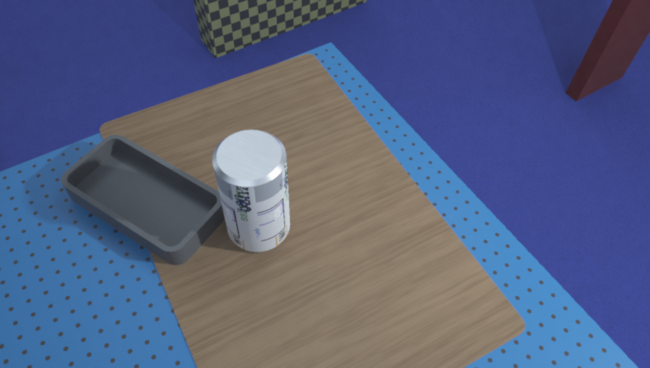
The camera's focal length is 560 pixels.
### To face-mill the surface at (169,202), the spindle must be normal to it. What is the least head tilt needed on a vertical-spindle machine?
0 degrees

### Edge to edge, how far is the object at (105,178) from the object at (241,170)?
0.6 cm

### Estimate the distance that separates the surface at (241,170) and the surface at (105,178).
21.9 cm

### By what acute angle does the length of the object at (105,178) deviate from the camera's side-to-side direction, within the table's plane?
33 degrees

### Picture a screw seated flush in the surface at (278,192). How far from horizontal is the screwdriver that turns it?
0 degrees

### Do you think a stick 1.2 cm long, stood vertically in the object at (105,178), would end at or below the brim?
Yes

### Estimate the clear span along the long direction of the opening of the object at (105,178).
15.5 cm

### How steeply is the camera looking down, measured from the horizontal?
54 degrees

